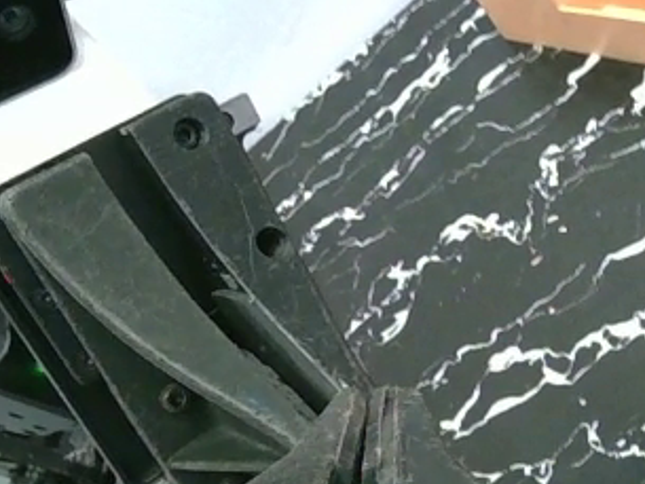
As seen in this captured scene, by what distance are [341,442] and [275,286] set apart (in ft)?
0.255

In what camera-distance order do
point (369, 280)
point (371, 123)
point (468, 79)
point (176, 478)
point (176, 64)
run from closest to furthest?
point (176, 478)
point (369, 280)
point (468, 79)
point (371, 123)
point (176, 64)

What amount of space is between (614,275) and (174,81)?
42.9 centimetres

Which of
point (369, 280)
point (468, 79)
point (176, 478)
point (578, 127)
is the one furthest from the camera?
point (468, 79)

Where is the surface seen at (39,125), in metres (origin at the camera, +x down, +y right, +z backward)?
(-0.027, -0.067, -0.210)

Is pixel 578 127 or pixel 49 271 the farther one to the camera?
pixel 578 127

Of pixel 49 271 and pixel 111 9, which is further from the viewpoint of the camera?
pixel 111 9

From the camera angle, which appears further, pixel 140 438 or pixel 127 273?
pixel 140 438

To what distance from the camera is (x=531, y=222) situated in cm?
49.9

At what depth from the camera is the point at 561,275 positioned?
464 millimetres

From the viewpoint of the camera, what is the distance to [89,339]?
0.654ft

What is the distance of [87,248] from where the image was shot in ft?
0.623

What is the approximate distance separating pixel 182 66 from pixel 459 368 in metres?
0.382

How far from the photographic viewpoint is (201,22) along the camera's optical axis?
0.704m

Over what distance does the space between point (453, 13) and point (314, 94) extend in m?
0.140

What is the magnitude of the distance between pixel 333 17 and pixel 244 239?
1.848 feet

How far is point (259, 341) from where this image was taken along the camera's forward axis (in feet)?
0.647

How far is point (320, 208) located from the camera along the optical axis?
2.103 ft

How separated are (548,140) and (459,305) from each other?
122 mm

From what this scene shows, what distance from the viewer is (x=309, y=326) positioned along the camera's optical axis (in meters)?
0.188

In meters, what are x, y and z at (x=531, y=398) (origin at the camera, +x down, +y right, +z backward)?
(0.084, 0.113, -0.435)

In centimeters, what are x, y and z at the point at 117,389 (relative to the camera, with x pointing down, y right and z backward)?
(3.6, -4.9, -20.4)

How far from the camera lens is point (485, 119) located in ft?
1.882
